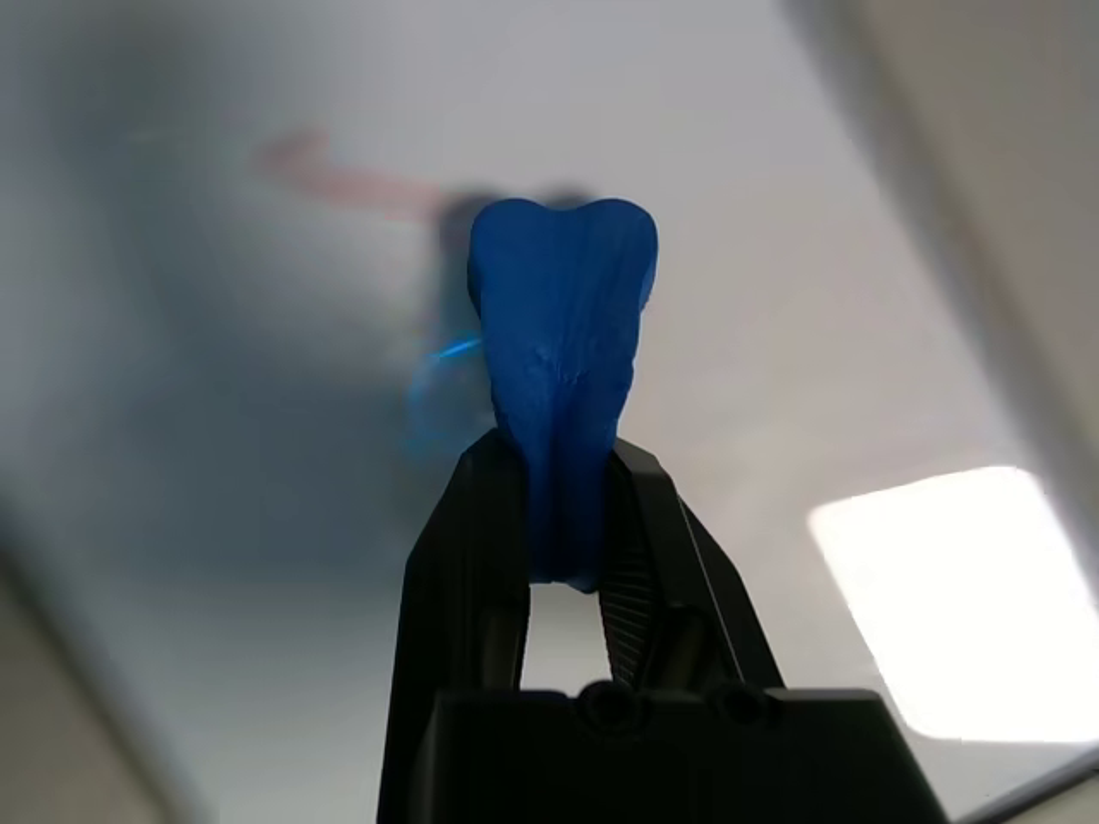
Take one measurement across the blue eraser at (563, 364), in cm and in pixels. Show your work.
True size ~ 7.1 cm
Endpoints: (563, 208), (563, 581)
Size in pixels = 581 - 208 = 373 px
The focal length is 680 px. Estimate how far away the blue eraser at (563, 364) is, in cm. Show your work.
Distance from the camera = focal length * true size / size in pixels = 680 * 7.1 / 373 = 12.9 cm
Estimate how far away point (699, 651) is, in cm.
8.5
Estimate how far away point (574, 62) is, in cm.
15.1
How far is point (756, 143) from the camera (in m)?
0.16
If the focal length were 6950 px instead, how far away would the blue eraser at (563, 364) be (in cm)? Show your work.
Distance from the camera = focal length * true size / size in pixels = 6950 * 7.1 / 373 = 132.3 cm
